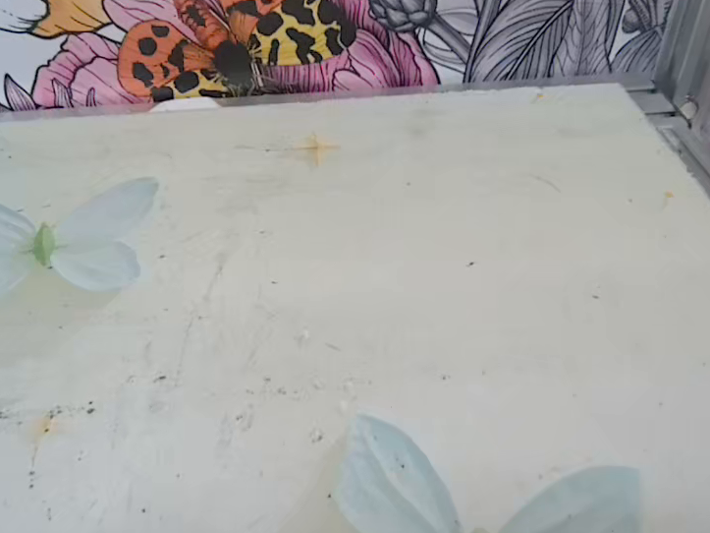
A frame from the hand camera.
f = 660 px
The spot at pixel x=187, y=180 appears at a camera distance of 0.355 m.
The z-distance from the camera to the spot at pixel x=58, y=273 is 0.305 m.
The distance between the lens and the spot at pixel x=677, y=318 is 0.277 m.
A straight line from the spot at pixel x=293, y=292 to the spot at pixel x=213, y=348 would be 0.042 m long.
From the lens, the spot at pixel x=293, y=292 is about 0.293 m away.
